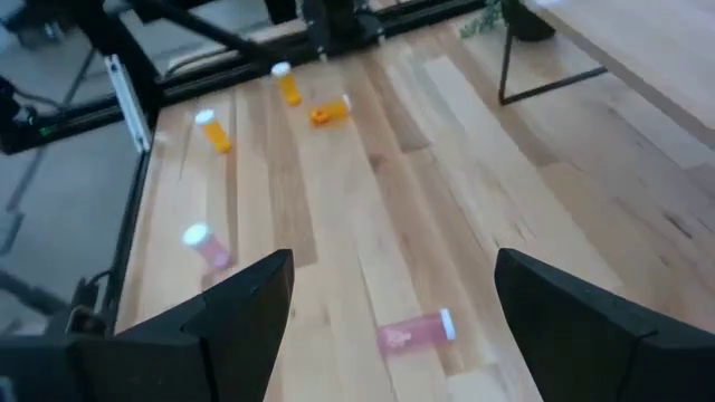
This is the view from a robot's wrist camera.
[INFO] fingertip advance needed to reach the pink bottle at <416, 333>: 16.0 centimeters
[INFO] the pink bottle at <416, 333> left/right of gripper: right
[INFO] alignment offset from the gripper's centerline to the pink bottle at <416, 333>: 3.7 centimeters right, then 16.2 centimeters down
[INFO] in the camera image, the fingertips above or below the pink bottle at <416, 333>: above
